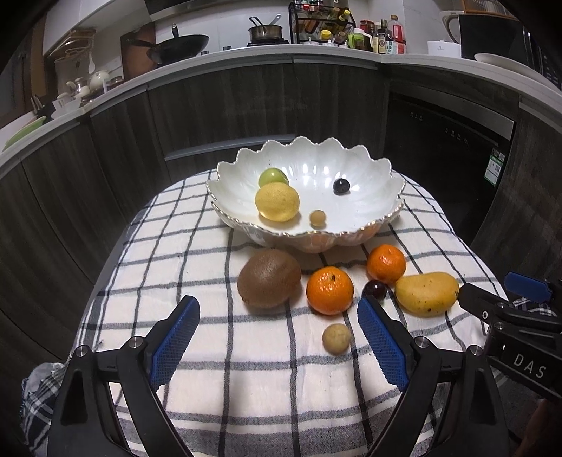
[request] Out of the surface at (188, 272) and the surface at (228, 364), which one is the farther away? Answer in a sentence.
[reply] Of the surface at (188, 272) and the surface at (228, 364), the one farther from the camera is the surface at (188, 272).
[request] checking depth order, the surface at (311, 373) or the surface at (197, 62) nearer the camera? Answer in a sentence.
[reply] For the surface at (311, 373) versus the surface at (197, 62), closer to the camera is the surface at (311, 373).
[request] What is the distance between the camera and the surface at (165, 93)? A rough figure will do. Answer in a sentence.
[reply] From where the picture was taken, the surface at (165, 93) is about 63 centimetres away.
